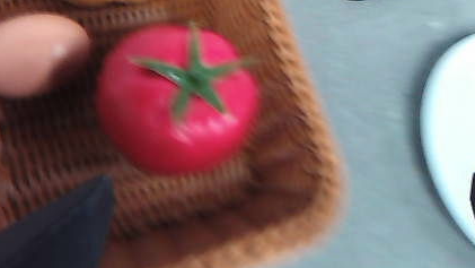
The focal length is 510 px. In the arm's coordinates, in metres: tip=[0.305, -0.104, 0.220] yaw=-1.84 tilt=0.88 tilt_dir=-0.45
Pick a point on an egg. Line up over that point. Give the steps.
Egg: at (26, 55)
Going straight down, the gripper lands at: (237, 264)
Gap right in the image ~ -0.114 m
Gap up in the image ~ 0.098 m
Image right, in the arm's axes = (cos(yaw), sin(yaw)) = (cos(-1.84), sin(-1.84)) = (-0.266, -0.964)
Image up, in the arm's axes = (-sin(yaw), cos(yaw)) = (0.964, -0.266)
Move = gap right * image right + gap up * image up = -0.114 * (-0.266, -0.964) + 0.098 * (0.964, -0.266) = (0.125, 0.084) m
Target = tip + move = (0.305, -0.104) + (0.125, 0.084) = (0.430, -0.020) m
Distance to move = sqrt(0.125**2 + 0.084**2) = 0.151 m
Lined up to begin with (within 0.02 m)? 0.151 >= 0.02, so no
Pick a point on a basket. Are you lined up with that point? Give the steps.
Basket: at (188, 232)
Going straight down, the gripper lands at: (237, 264)
Gap right in the image ~ -0.023 m
Gap up in the image ~ 0.020 m
Image right, in the arm's axes = (cos(yaw), sin(yaw)) = (cos(-1.84), sin(-1.84)) = (-0.266, -0.964)
Image up, in the arm's axes = (-sin(yaw), cos(yaw)) = (0.964, -0.266)
Move = gap right * image right + gap up * image up = -0.023 * (-0.266, -0.964) + 0.020 * (0.964, -0.266) = (0.025, 0.017) m
Target = tip + move = (0.305, -0.104) + (0.025, 0.017) = (0.330, -0.087) m
Distance to move = sqrt(0.025**2 + 0.017**2) = 0.030 m
Lined up (within 0.02 m)? 0.030 >= 0.02, so no
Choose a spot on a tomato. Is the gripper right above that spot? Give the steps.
Tomato: at (176, 96)
Going straight down, the gripper lands at: (237, 264)
Gap right in the image ~ -0.035 m
Gap up in the image ~ 0.070 m
Image right, in the arm's axes = (cos(yaw), sin(yaw)) = (cos(-1.84), sin(-1.84)) = (-0.266, -0.964)
Image up, in the arm's axes = (-sin(yaw), cos(yaw)) = (0.964, -0.266)
Move = gap right * image right + gap up * image up = -0.035 * (-0.266, -0.964) + 0.070 * (0.964, -0.266) = (0.077, 0.015) m
Target = tip + move = (0.305, -0.104) + (0.077, 0.015) = (0.382, -0.089) m
Distance to move = sqrt(0.077**2 + 0.015**2) = 0.078 m
Lined up (within 0.02 m)? 0.078 >= 0.02, so no
